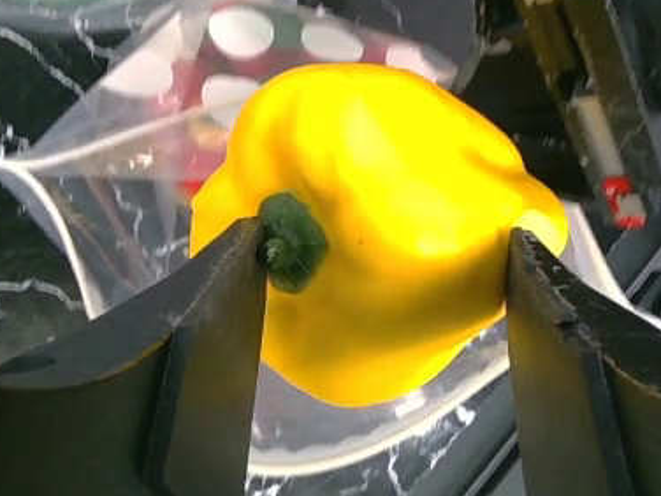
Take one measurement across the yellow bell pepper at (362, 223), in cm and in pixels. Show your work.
Actual size ~ 7.2 cm
Opposite edges: (251, 97), (467, 342)
Size in pixels = sqrt((467 - 251)**2 + (342 - 97)**2) = 327 px
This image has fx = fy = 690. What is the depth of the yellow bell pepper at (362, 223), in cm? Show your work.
Depth = focal length * actual size / size in pixels = 690 * 7.2 / 327 = 15.2 cm
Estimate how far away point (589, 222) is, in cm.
49.0
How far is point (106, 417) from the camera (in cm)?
6.3
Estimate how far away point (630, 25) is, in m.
0.165
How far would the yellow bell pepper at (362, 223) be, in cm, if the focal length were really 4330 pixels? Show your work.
Depth = focal length * actual size / size in pixels = 4330 * 7.2 / 327 = 95.3 cm
